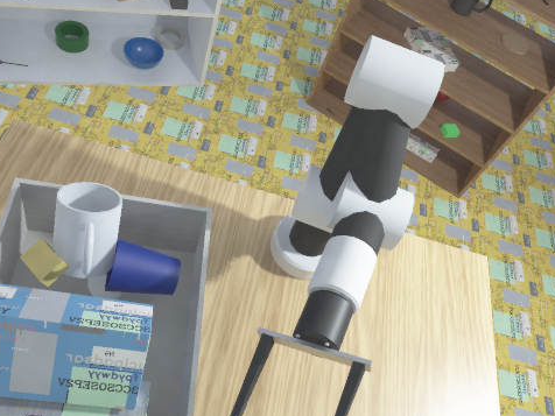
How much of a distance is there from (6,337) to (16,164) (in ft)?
1.305

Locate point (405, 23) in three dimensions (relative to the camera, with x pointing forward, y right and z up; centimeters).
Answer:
(197.2, 44.1, 63.8)

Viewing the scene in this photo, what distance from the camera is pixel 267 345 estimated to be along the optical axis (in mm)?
640

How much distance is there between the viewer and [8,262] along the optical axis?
0.740 meters

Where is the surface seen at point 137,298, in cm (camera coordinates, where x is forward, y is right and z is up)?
(80.4, -20.0, -12.9)

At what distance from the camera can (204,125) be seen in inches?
76.71

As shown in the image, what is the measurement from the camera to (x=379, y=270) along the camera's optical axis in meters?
0.946

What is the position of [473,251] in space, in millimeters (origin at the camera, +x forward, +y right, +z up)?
(1945, 664, -146)

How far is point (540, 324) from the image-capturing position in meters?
1.842

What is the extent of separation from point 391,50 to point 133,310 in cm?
41.2

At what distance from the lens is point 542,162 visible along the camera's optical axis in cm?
230.6

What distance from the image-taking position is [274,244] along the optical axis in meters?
0.890

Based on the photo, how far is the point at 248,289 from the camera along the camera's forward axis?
0.863 meters

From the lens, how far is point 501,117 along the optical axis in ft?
5.949
